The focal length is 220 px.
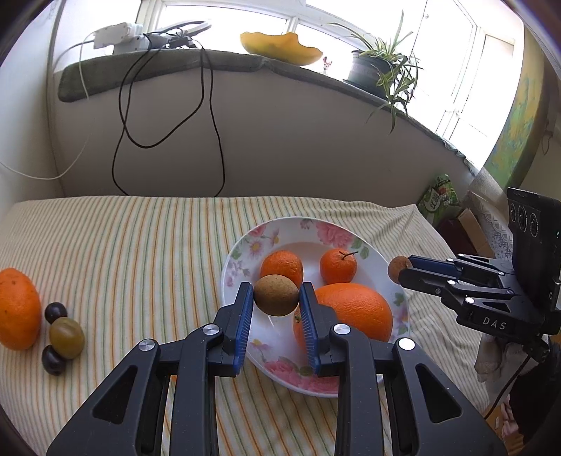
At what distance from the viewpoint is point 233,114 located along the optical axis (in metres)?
0.364

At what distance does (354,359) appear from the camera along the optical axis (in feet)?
0.200

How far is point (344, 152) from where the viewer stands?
495 millimetres

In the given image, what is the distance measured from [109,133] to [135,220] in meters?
0.260

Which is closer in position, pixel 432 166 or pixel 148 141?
pixel 148 141

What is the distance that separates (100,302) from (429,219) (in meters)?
0.940

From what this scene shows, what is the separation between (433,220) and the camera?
674 millimetres

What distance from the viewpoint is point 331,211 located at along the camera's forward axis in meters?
0.309

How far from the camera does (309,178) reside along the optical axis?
52.6cm

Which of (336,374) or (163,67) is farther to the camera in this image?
(163,67)

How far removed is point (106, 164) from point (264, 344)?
0.459 meters

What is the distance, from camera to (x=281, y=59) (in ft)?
1.060

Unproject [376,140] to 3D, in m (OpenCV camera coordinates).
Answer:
(0.262, -0.243, 0.486)

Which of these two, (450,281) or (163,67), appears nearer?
(450,281)

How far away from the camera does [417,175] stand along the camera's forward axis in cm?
62.1

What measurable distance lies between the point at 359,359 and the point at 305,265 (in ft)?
0.517

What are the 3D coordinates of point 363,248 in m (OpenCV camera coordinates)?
(0.098, 0.017, 0.228)

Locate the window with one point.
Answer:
(385, 21)
